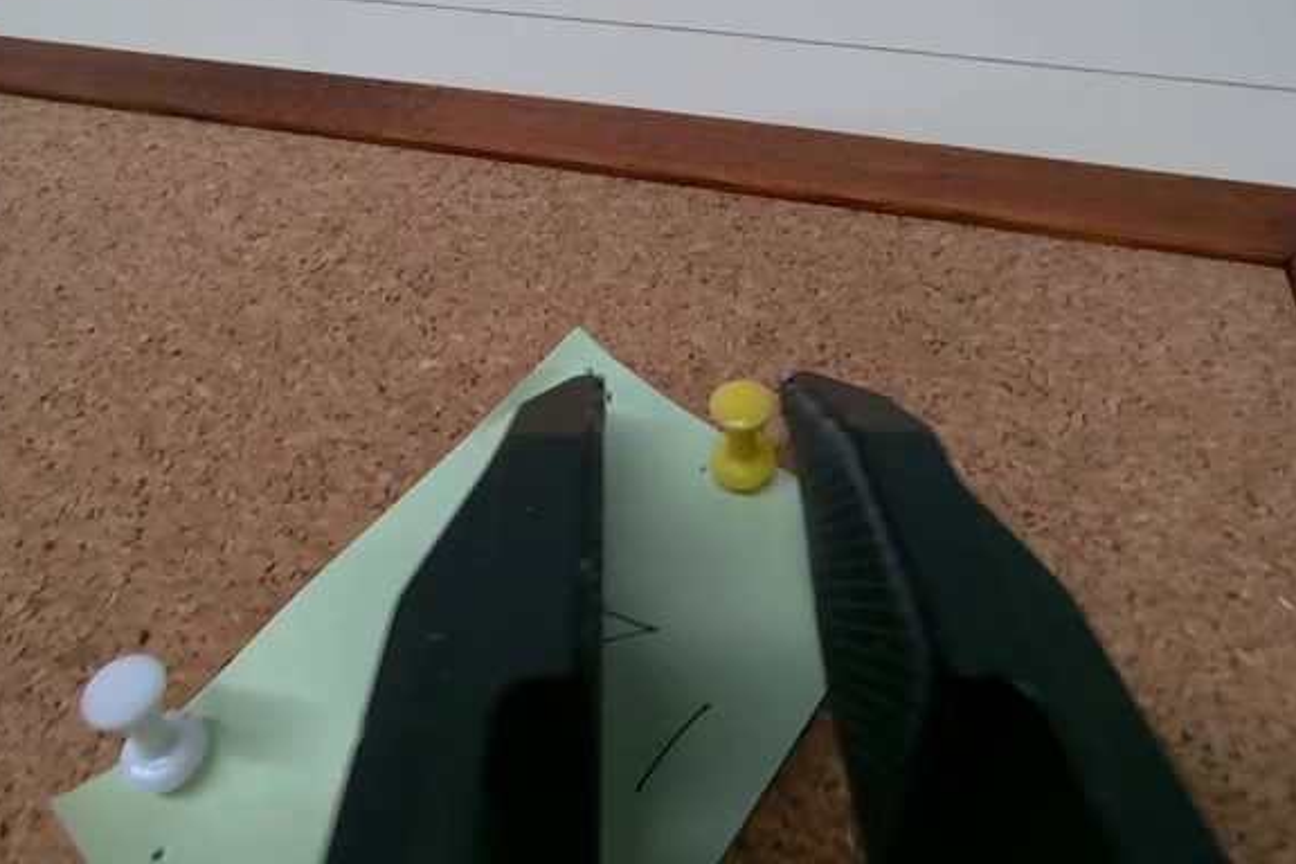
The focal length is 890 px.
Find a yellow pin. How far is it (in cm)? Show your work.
Location: (745, 433)
Edges: (741, 378), (745, 493)
Size in the image = sqrt((745 - 741)**2 + (493 - 378)**2) = 115 px
Real size ~ 1.4 cm
Depth = focal length * real size / size in the image = 890 * 1.4 / 115 = 10.8 cm
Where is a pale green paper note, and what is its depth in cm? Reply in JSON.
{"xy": [685, 628], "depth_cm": 9.2}
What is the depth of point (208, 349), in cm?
12.5
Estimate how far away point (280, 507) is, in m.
0.105
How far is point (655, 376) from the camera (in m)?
0.118
